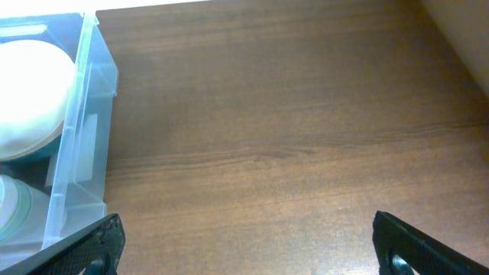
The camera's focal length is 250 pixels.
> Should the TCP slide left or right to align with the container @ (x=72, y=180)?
left
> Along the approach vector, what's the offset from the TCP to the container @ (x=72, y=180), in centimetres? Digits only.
16.6
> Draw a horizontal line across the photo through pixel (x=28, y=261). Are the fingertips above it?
yes
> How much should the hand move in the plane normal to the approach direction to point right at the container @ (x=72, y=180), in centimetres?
20.0 left; 9.5 down
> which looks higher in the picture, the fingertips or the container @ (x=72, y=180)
the container @ (x=72, y=180)
